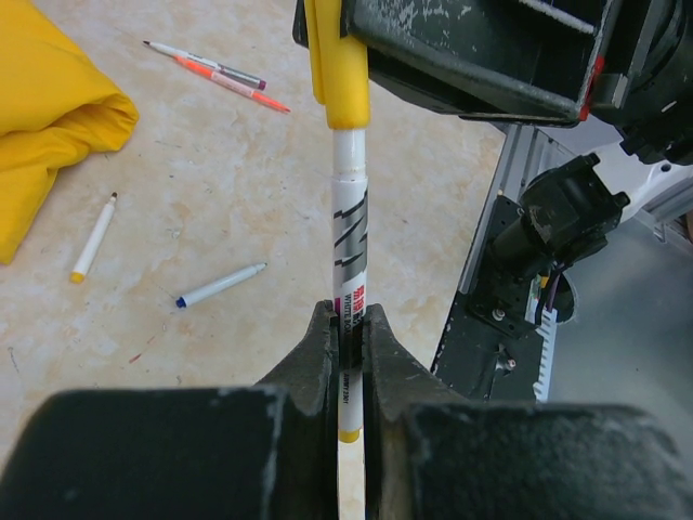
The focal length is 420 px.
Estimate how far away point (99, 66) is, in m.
0.423
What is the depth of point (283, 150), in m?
0.465
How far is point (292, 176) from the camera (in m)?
0.453
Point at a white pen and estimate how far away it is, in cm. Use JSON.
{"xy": [210, 289], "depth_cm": 35.1}
